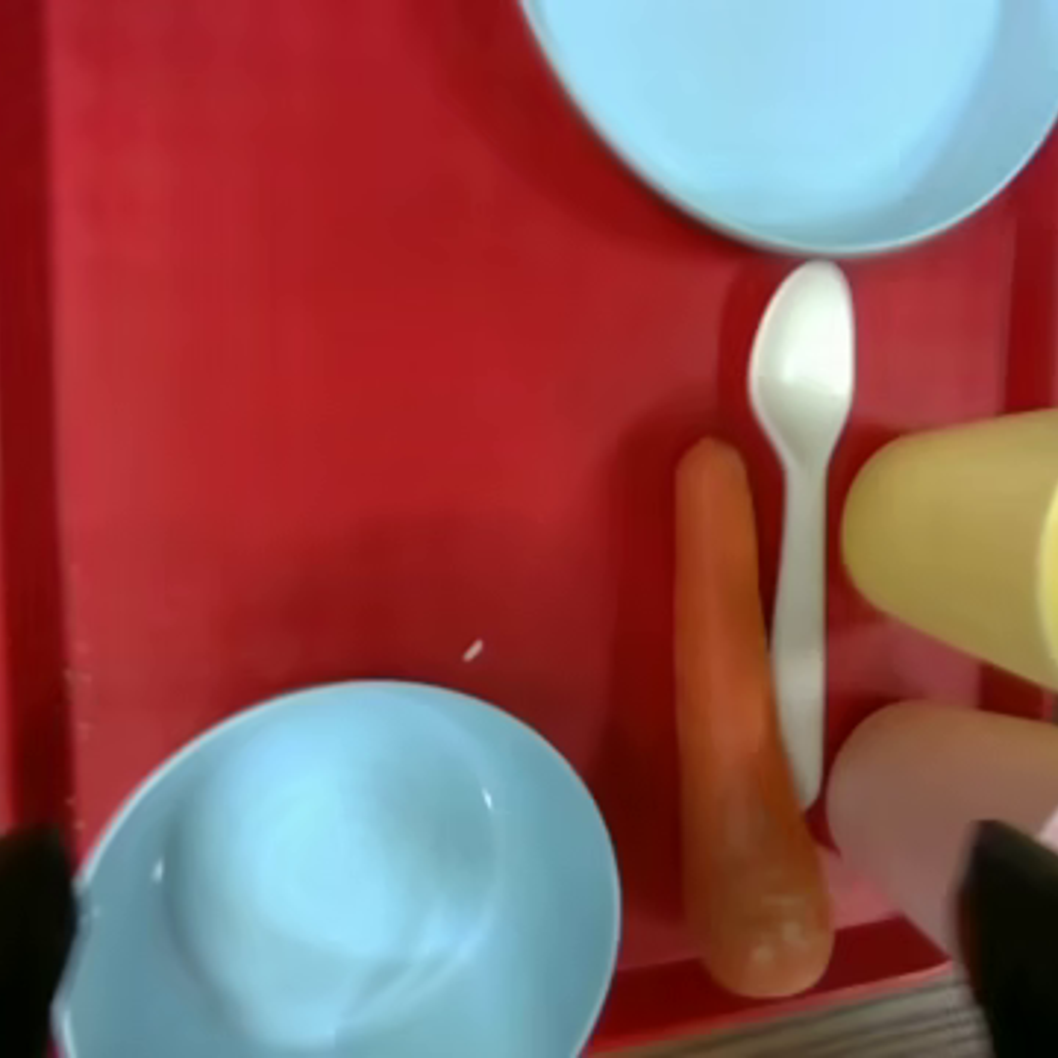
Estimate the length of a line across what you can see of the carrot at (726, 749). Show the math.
Physical span ≈ 13.5 cm
Edge pixels: (676, 487), (774, 995)
Span in pixels = √((774 − 676)² + (995 − 487)²) = 517 px
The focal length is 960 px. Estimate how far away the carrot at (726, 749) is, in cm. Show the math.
Distance = focal length × physical span ÷ span in pixels = 960 × 13.5 ÷ 517 = 25.1 cm
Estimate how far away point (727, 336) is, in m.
0.268
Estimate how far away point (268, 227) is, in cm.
22.7
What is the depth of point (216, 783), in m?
0.231
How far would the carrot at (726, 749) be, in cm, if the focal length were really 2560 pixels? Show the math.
Distance = focal length × physical span ÷ span in pixels = 2560 × 13.5 ÷ 517 = 66.8 cm
